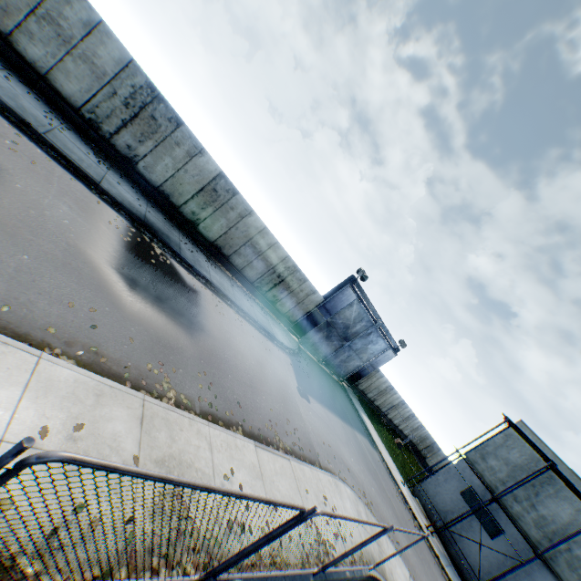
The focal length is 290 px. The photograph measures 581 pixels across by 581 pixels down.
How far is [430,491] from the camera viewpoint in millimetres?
23049

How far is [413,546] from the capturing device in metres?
15.1

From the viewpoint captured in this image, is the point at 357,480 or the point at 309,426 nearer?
the point at 309,426

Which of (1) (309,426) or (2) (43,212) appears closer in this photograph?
(2) (43,212)

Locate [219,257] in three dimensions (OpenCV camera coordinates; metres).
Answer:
(-3.97, -1.84, 16.27)

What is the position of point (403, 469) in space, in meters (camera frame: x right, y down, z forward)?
(10.03, 15.82, 25.91)

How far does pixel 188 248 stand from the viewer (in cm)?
1372

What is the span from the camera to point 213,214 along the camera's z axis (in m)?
14.9

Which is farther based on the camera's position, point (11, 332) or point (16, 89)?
point (16, 89)

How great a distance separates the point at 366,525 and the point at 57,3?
69.0ft

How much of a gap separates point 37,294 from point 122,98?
31.5 ft

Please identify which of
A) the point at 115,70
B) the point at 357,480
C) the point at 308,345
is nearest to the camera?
the point at 115,70

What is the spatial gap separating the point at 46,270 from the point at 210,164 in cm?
937

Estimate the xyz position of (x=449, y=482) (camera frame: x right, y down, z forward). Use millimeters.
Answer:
(12358, 14896, 22767)

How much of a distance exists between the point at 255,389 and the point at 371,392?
935 inches

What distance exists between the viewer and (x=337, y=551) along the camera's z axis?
8.24 metres

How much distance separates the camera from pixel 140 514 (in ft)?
14.2

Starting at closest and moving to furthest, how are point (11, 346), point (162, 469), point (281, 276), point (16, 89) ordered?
point (11, 346), point (162, 469), point (16, 89), point (281, 276)

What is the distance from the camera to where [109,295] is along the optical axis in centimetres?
715

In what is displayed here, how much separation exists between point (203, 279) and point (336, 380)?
683 inches

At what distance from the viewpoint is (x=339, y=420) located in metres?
18.5

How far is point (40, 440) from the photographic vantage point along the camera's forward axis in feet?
12.6

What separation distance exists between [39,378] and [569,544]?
28772 millimetres
